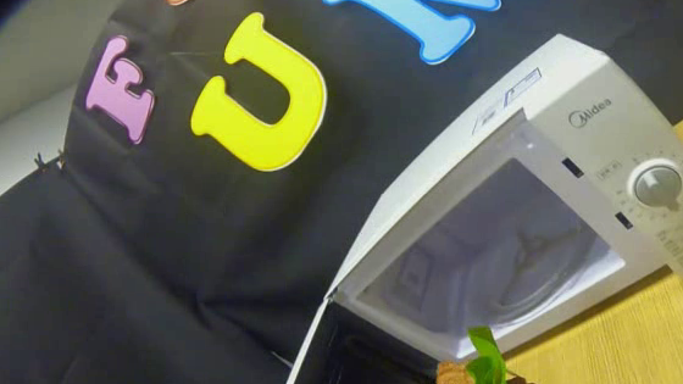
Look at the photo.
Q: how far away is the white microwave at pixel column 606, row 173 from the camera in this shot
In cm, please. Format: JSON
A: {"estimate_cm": 24.8}
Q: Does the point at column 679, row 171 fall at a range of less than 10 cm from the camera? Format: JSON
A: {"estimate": false}
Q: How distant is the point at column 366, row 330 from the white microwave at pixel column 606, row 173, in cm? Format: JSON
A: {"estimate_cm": 32.3}
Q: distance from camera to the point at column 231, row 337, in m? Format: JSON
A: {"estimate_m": 1.106}
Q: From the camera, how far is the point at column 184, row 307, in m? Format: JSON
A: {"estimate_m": 1.135}
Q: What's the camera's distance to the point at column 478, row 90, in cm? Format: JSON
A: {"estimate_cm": 60.0}
